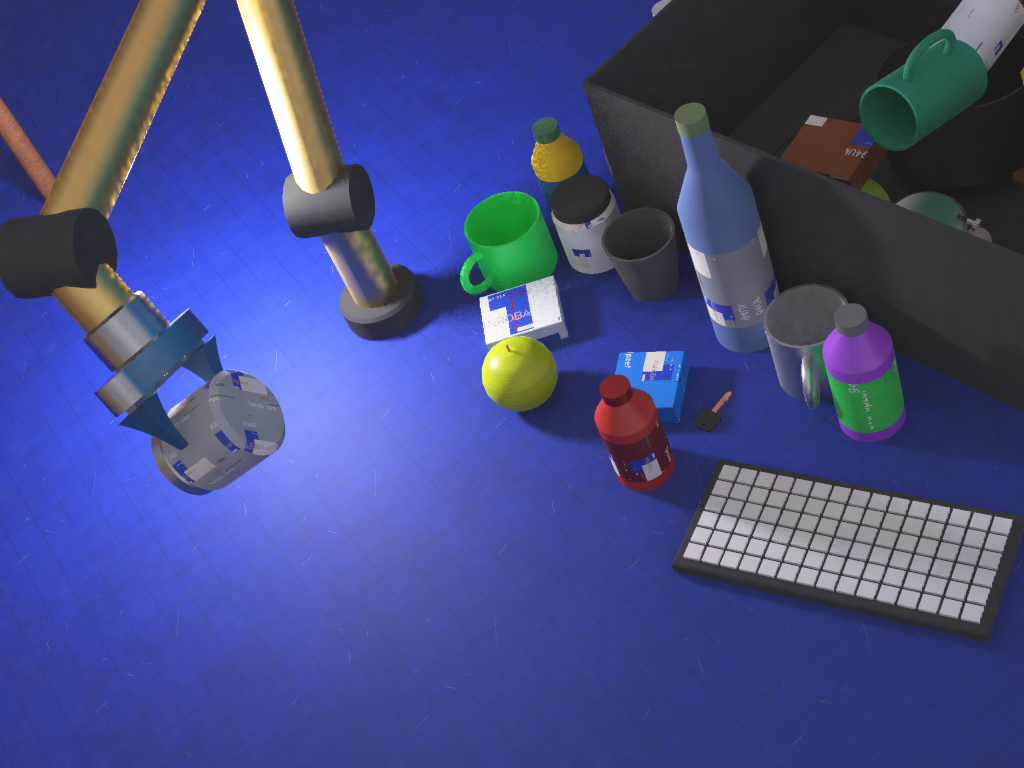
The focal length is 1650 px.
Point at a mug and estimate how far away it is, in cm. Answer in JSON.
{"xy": [515, 256], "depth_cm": 185.4}
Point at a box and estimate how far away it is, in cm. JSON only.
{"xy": [524, 313], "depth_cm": 183.3}
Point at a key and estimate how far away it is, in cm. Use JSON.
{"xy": [711, 416], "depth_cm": 169.1}
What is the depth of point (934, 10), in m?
1.895
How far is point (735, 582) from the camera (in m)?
1.549
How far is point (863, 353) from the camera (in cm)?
153.3
